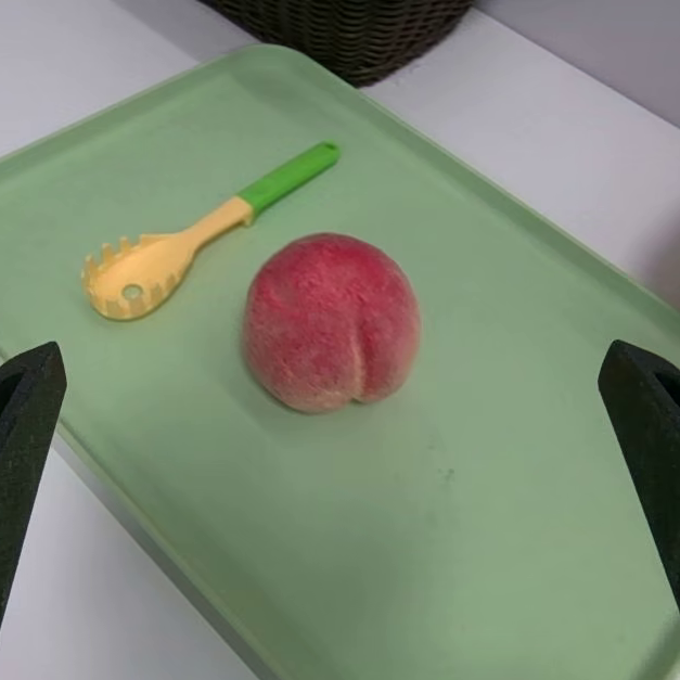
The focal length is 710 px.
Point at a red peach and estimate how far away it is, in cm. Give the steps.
Pixel: (331, 321)
Endpoints: (242, 336), (417, 306)
Size in pixels = √((417 - 242)² + (336 - 306)²) = 178 px
Real size ≈ 7.0 cm
Distance = focal length × real size / size in pixels = 710 × 7.0 / 178 = 27.9 cm
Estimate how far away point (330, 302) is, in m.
0.259
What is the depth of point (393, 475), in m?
0.300
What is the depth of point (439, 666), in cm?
25.9
